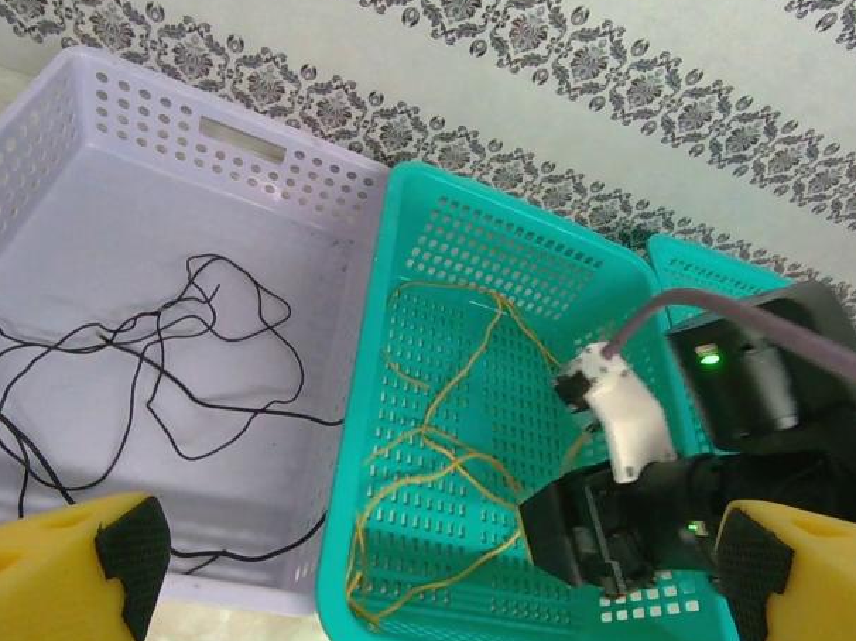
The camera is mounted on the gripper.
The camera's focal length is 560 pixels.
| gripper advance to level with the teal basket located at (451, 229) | 39.8 cm |
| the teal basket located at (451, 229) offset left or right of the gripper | right by 0.9 cm |
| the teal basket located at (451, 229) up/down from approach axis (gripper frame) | down by 6.7 cm |
